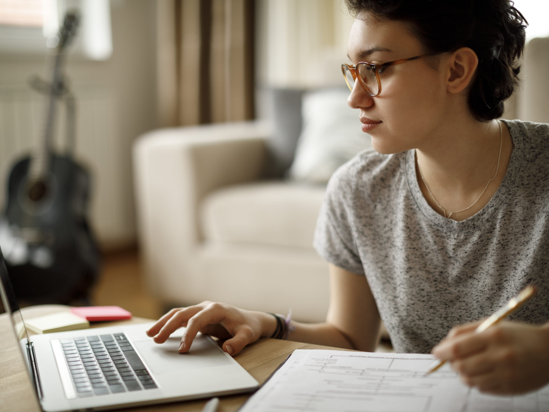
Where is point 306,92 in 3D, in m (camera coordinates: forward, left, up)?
(2.24, -0.12, 0.44)

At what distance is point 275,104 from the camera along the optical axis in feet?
7.44

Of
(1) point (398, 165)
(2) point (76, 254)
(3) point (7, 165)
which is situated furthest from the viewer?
(3) point (7, 165)

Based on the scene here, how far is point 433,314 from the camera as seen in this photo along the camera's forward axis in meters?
0.83

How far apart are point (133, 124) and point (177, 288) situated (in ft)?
4.27

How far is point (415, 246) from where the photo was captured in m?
0.84

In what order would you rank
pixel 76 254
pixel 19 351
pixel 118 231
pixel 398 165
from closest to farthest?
pixel 19 351, pixel 398 165, pixel 76 254, pixel 118 231

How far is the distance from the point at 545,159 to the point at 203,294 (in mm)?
1425

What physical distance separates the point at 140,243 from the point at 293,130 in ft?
2.98

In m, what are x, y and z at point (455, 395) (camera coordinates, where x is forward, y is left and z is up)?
(0.52, -0.16, -0.17)

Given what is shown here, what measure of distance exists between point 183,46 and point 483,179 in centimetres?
235

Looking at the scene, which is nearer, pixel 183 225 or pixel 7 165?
pixel 183 225

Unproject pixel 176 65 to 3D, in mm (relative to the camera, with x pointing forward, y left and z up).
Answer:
(2907, 499, 714)

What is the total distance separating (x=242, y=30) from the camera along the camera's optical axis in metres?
2.97

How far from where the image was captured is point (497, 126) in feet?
2.76

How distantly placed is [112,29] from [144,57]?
0.80ft

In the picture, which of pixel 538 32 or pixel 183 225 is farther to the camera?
pixel 538 32

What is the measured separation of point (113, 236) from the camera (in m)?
3.00

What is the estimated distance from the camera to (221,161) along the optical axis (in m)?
2.12

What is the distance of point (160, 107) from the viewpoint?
300cm

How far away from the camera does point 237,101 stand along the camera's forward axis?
9.93 feet

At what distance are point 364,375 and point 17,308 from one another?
1.31ft

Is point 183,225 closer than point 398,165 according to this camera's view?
No
